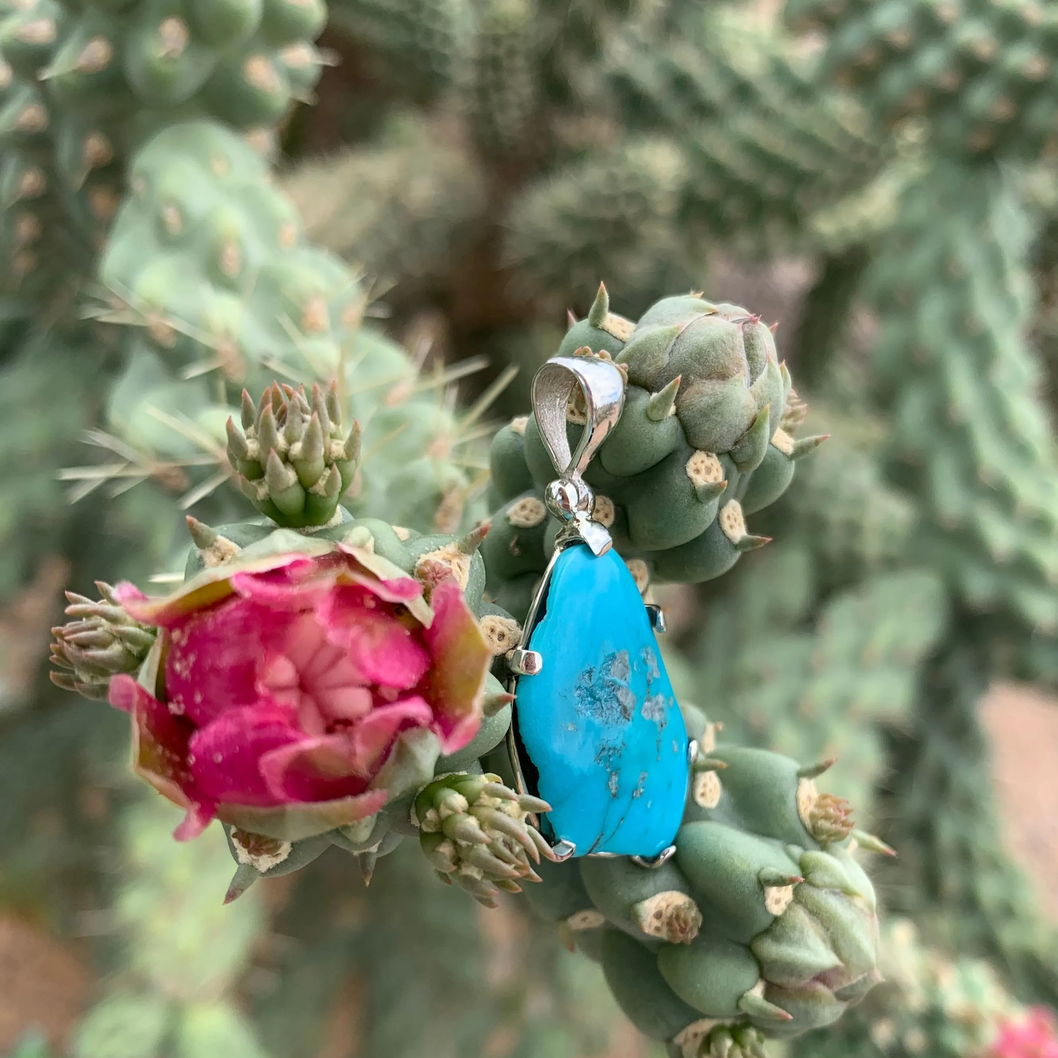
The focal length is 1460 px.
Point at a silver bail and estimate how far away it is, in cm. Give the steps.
Position in the image: (592, 436)
Endpoints: (574, 359), (595, 553)
Size in the image = √((595 − 574)² + (553 − 359)²) = 195 px
Physical size ≈ 1.8 cm
Distance = focal length × physical size ÷ size in the image = 1460 × 1.8 ÷ 195 = 13.5 cm
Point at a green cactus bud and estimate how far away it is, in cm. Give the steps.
Position in the image: (712, 371)
Endpoints: (653, 304), (768, 439)
Size in the image = √((768 − 653)² + (439 − 304)²) = 177 px
Physical size ≈ 1.7 cm
Distance = focal length × physical size ÷ size in the image = 1460 × 1.7 ÷ 177 = 14.0 cm
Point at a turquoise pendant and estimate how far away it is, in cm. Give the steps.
Position in the image: (595, 660)
Endpoints: (566, 362), (610, 853)
Size in the image = √((610 − 566)² + (853 − 362)²) = 493 px
Physical size ≈ 4.6 cm
Distance = focal length × physical size ÷ size in the image = 1460 × 4.6 ÷ 493 = 13.6 cm
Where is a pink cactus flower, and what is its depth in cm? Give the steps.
Position in the image: (298, 688)
Endpoints: (135, 726), (484, 646)
Size in the image = √((484 − 135)² + (726 − 646)²) = 358 px
Physical size ≈ 2.7 cm
Distance = focal length × physical size ÷ size in the image = 1460 × 2.7 ÷ 358 = 11.0 cm
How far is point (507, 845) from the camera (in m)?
0.121
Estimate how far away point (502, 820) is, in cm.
12.0
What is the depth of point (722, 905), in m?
0.143
